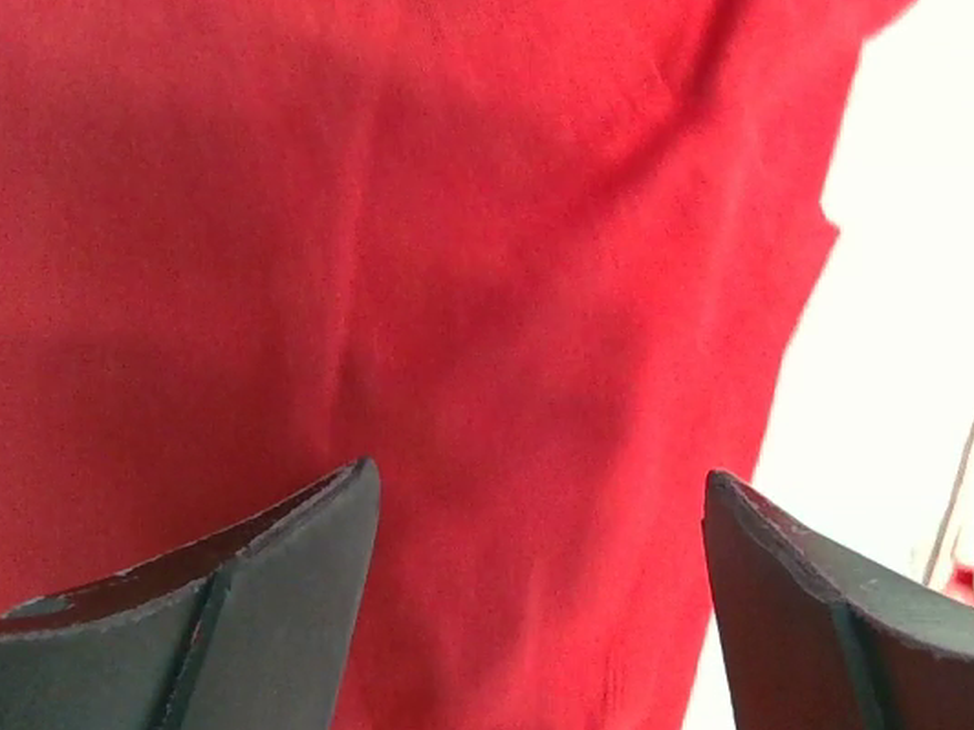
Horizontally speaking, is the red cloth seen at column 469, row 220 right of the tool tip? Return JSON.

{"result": false}

